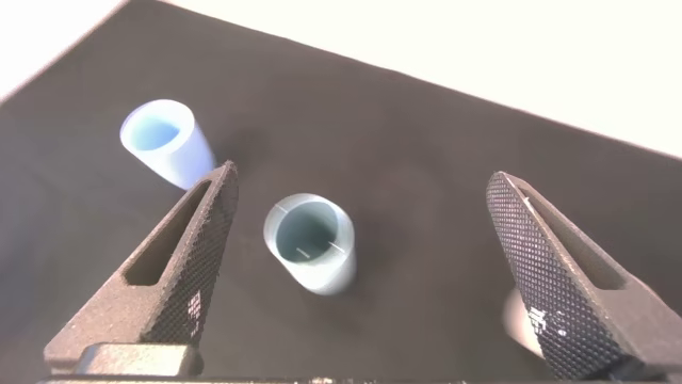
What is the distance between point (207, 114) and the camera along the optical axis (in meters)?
0.531

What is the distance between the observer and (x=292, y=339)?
0.358 metres

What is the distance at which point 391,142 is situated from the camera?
0.478 m

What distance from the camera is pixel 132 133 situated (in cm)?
39.4

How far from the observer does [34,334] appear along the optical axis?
1.281 ft

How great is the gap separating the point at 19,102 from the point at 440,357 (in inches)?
29.50

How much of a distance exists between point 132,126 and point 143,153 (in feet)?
0.152

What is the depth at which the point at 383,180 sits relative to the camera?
0.449 meters

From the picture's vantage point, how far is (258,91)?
54.6 centimetres

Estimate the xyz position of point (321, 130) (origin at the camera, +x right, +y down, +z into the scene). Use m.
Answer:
(-0.025, -0.093, 0.497)

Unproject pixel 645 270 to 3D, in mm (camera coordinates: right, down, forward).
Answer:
(336, 82, 375)

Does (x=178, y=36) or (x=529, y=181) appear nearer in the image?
(x=529, y=181)

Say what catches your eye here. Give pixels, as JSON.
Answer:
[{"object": "teal cup", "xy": [311, 243]}, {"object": "cream-white cup", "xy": [520, 320]}, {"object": "light blue cup", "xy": [165, 139]}]

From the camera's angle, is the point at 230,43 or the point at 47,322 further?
the point at 230,43

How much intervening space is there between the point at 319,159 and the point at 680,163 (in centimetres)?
47.3

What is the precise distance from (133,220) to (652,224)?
64.0 cm

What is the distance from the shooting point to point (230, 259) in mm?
410
